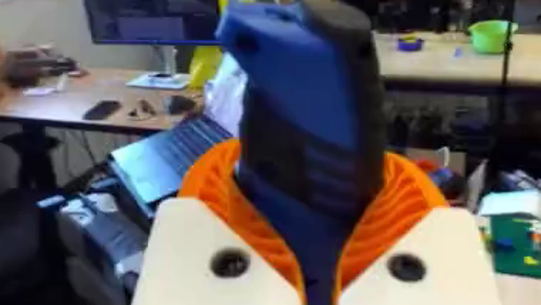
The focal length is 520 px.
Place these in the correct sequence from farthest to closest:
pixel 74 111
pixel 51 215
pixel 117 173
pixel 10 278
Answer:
pixel 74 111 > pixel 10 278 > pixel 117 173 > pixel 51 215

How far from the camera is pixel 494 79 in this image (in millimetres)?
2037

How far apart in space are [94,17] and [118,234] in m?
1.784

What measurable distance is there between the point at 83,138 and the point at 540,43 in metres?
2.453

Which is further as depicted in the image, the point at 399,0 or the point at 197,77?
the point at 399,0

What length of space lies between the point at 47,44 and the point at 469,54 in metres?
2.075

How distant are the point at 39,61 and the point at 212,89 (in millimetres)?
1276

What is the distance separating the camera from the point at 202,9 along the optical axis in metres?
1.909

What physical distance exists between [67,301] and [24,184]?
18.89 inches

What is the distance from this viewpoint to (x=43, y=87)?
2.127 meters

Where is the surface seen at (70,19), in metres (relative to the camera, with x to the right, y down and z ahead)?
(-1.059, -0.711, 2.794)

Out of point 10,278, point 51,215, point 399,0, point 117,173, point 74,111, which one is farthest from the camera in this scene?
point 399,0

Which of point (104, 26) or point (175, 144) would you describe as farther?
point (104, 26)

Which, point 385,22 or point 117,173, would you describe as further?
point 385,22

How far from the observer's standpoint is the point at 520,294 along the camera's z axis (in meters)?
0.731

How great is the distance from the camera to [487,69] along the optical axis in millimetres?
2146

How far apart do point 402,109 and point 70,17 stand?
1968 mm

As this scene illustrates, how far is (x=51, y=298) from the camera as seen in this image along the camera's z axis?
2.123 meters

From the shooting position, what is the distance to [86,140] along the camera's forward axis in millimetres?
2873

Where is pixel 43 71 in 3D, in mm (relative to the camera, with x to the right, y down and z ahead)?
(-976, -350, 2290)

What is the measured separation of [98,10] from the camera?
2.091 metres

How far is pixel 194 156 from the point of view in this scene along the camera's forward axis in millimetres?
1183

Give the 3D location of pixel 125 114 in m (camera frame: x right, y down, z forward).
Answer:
(-0.486, -0.130, 1.790)
